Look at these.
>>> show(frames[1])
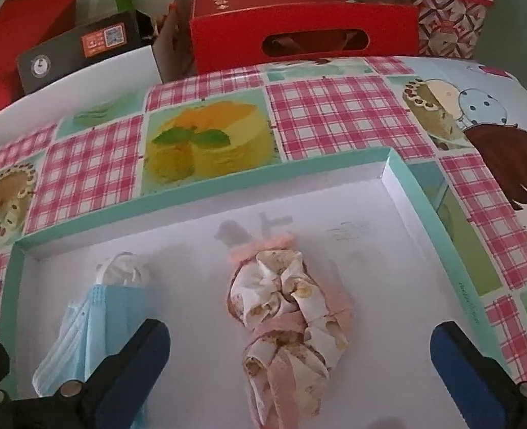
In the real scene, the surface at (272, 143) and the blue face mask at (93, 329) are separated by 0.187 m, point to point.
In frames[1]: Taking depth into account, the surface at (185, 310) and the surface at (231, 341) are 0.034 m apart.
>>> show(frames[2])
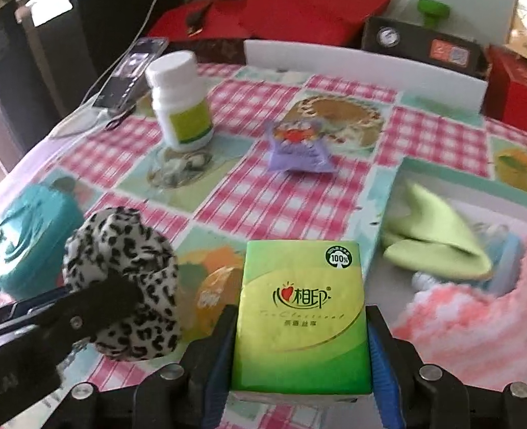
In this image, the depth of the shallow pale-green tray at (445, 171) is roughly 0.230 m.
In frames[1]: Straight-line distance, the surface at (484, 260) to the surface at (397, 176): 0.085 m.
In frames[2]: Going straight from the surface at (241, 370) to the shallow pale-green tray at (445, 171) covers 0.228 m.
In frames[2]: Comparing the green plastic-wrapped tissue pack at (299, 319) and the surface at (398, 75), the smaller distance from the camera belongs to the green plastic-wrapped tissue pack at (299, 319).
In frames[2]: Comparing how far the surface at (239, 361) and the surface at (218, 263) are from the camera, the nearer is the surface at (239, 361).
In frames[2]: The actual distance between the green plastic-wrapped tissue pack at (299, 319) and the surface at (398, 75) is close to 0.431 m.
